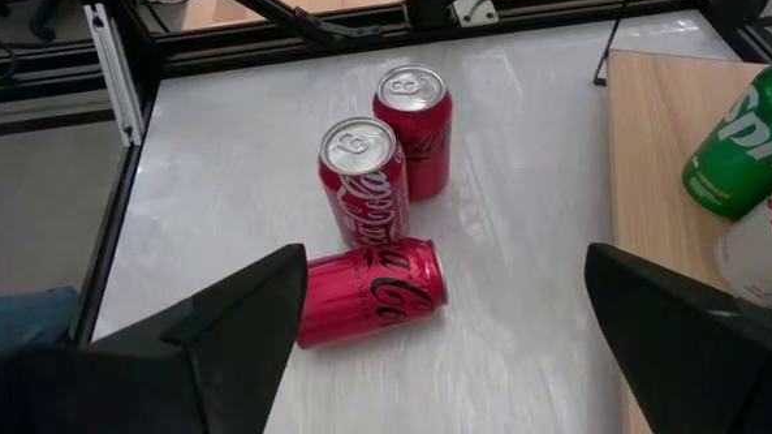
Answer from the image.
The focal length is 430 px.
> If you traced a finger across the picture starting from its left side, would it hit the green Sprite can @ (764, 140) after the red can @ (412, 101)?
yes
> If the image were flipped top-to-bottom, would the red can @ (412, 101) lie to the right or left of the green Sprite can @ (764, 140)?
left
